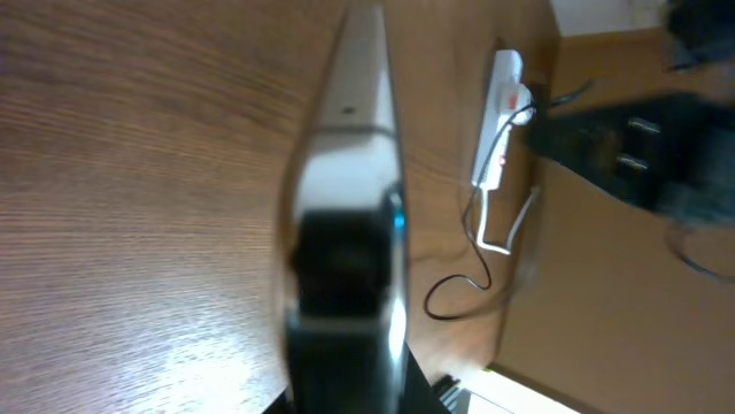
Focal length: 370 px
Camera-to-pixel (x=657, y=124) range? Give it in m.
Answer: 0.203
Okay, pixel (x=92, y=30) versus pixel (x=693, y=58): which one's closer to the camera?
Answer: pixel (x=92, y=30)
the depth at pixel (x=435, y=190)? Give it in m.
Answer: 0.468
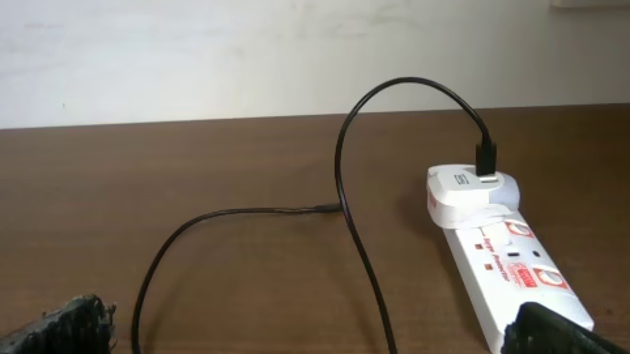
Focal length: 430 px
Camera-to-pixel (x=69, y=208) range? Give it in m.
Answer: 0.443
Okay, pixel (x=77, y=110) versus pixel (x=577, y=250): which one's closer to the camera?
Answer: pixel (x=577, y=250)
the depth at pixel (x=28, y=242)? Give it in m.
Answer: 0.397
